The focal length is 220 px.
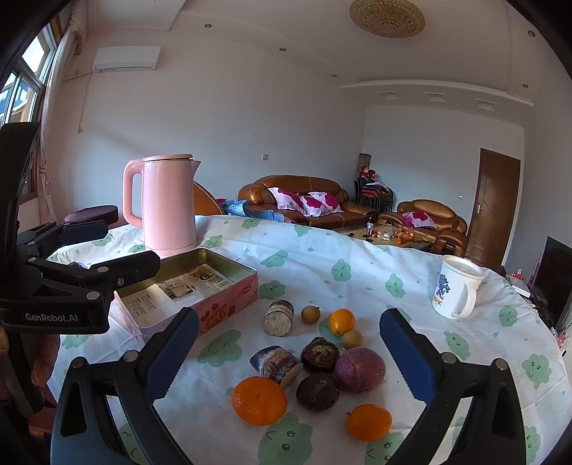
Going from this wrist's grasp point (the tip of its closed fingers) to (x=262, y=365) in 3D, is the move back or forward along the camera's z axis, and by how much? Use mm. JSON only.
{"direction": "forward", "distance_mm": 57}

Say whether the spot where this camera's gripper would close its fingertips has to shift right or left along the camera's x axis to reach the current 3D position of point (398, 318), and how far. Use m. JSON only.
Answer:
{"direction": "right", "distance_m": 0.054}

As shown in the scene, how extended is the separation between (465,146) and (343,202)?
2.698 metres

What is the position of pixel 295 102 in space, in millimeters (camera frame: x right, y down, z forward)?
(106, -2269, 2929)

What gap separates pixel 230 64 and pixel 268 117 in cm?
99.1

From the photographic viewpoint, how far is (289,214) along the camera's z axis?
91.48 inches

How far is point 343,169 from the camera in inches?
161.22

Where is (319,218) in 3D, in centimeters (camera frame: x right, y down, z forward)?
(37.4, -34.0, 267.6)

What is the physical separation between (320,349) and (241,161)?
2.884 metres

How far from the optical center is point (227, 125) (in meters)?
2.422

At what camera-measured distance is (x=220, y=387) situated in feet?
0.587

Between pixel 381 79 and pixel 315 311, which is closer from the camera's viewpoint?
pixel 315 311

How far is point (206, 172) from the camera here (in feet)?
8.112

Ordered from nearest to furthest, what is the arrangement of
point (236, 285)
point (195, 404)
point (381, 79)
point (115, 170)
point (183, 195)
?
1. point (195, 404)
2. point (236, 285)
3. point (183, 195)
4. point (115, 170)
5. point (381, 79)

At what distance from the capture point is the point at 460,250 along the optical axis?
2.434 metres

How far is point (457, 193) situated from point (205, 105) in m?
4.243

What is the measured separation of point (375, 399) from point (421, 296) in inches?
11.11

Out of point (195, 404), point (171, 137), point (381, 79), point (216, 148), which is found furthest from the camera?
point (381, 79)

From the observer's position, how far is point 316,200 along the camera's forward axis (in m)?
2.979

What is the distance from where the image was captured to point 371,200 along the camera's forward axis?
12.576ft

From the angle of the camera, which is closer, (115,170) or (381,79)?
(115,170)

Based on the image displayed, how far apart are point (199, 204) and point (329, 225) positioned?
1.714 m

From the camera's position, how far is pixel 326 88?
3.197m

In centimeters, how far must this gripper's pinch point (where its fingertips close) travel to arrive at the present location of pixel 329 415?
13.1

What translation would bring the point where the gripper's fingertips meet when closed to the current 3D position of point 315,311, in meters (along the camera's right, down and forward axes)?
(0.036, 0.053, 0.164)

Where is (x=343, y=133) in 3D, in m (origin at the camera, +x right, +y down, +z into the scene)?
(1.064, -2.210, 3.811)

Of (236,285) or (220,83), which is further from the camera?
(220,83)
